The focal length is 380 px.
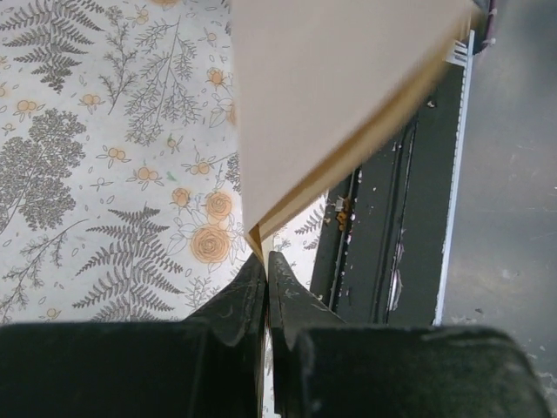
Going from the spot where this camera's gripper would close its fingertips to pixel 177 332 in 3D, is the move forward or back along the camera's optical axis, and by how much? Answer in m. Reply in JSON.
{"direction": "back", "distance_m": 0.116}

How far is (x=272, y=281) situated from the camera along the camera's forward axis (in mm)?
107

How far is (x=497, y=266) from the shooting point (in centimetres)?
45.6

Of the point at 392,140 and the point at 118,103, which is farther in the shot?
the point at 392,140

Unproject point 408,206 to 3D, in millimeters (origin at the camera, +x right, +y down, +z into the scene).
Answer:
(152, -2, 439)

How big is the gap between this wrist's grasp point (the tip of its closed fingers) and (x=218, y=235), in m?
0.246

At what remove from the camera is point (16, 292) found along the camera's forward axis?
33.7cm

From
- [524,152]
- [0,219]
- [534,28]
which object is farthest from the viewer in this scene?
[534,28]

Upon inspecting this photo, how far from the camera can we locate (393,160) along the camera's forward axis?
44.6 centimetres

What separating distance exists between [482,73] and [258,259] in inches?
19.74

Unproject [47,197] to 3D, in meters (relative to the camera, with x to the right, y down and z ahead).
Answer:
(-0.223, -0.011, 0.355)

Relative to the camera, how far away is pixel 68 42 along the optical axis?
38.2 cm

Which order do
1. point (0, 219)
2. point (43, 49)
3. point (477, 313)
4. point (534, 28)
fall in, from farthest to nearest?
point (534, 28) > point (477, 313) > point (43, 49) > point (0, 219)

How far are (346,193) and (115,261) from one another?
261 mm

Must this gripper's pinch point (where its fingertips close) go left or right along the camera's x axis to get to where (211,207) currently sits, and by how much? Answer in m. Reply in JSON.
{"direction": "left", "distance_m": 0.065}

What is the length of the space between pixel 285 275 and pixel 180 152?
0.308 m

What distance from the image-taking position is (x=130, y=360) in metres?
0.031

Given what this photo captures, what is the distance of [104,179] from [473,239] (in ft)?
1.391

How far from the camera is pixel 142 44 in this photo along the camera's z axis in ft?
1.309

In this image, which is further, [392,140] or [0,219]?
[392,140]

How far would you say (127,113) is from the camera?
38.5 centimetres

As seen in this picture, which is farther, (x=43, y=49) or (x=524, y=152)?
(x=524, y=152)

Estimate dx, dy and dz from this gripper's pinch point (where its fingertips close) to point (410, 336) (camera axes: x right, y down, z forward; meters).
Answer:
(0.016, -0.009, -0.116)

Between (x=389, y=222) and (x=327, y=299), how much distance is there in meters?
0.113

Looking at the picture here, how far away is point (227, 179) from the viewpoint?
1.307 feet

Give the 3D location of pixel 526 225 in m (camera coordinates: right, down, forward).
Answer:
(0.314, 0.022, 0.475)

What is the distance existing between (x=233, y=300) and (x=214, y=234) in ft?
0.985
